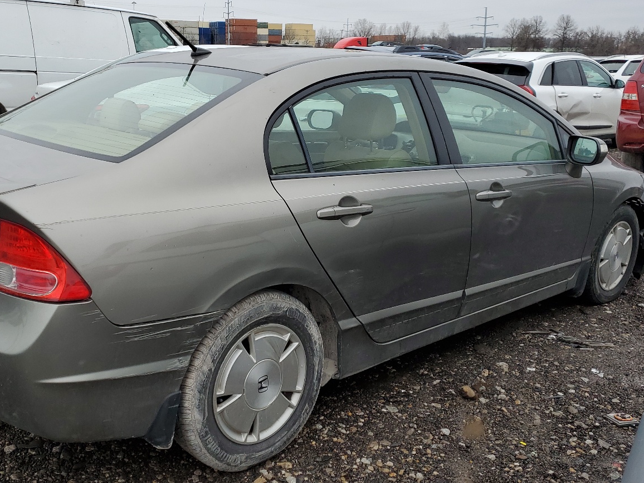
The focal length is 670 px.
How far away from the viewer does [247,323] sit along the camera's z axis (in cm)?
237

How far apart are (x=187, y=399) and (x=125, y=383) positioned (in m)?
0.25

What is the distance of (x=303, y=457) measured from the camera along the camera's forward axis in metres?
2.73

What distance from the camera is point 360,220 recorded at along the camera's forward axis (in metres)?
2.71

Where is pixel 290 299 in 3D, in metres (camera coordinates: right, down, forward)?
(-0.12, 0.22, 2.53)

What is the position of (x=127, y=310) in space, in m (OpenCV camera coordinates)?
(-0.60, 0.21, 2.05)

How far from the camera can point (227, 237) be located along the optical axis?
226 centimetres

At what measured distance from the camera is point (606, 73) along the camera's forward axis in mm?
11421

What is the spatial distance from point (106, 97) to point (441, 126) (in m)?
1.55

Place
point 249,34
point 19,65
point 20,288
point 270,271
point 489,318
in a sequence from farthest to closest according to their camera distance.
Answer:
point 249,34 → point 19,65 → point 489,318 → point 270,271 → point 20,288

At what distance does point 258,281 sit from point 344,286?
46 centimetres

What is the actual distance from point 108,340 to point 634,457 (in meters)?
1.44

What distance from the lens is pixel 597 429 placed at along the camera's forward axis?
3094 mm

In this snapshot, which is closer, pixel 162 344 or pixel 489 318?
pixel 162 344

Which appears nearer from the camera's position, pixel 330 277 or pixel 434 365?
pixel 330 277

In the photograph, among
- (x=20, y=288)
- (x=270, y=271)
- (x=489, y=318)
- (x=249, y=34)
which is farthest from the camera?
(x=249, y=34)

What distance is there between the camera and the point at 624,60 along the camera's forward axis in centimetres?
1814

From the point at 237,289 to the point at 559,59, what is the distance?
9.45m

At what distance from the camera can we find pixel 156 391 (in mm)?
2192

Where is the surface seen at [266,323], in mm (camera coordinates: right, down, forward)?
(-206, 302, 2458)

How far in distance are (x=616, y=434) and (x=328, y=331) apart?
4.53 feet

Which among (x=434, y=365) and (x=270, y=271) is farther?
(x=434, y=365)

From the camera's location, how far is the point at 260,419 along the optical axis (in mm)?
2553
